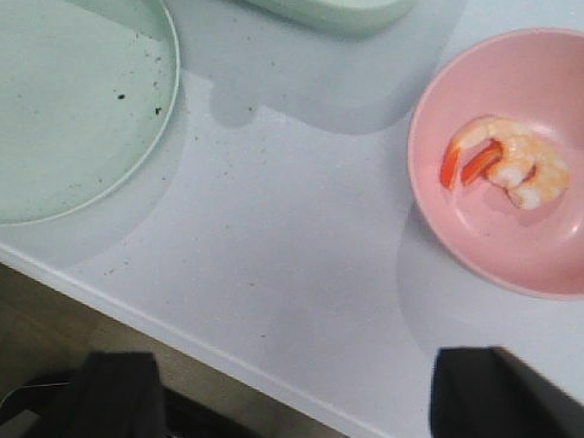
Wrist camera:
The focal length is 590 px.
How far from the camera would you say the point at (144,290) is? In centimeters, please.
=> Roughly 33.4 centimeters from the viewpoint.
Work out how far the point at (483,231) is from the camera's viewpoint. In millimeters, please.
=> It's about 327 millimeters away.
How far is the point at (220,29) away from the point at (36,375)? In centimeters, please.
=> I'd say 96.5 centimeters.
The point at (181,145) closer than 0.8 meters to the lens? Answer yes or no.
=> Yes.
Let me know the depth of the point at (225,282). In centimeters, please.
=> I'd estimate 33.2 centimeters.
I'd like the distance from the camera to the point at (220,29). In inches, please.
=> Approximately 14.8 inches.
